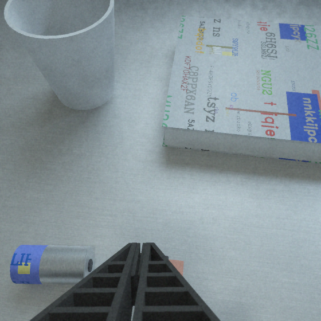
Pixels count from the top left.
I want to know how far the book @ (246, 89) is from the camera. I need it in m. Format: JSON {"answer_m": 0.268}
Distance of the point at (110, 58) from the lens? I need it in m. Format: JSON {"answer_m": 0.265}
distance the point at (253, 196) and the point at (123, 53)
I need it in m. Format: JSON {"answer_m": 0.219}
How far away does the point at (97, 36) sit from the point where this was shot? I need it in m. Format: JSON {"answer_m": 0.227}
Say the depth of the battery @ (51, 264). I need it in m. Format: JSON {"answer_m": 0.195}
Depth reading at the point at (181, 215)? I need it in m. Format: JSON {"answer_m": 0.238}
Which is nearer to the camera, would you say: the point at (123, 53) or the point at (253, 196)? Format: JSON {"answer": "point at (253, 196)"}
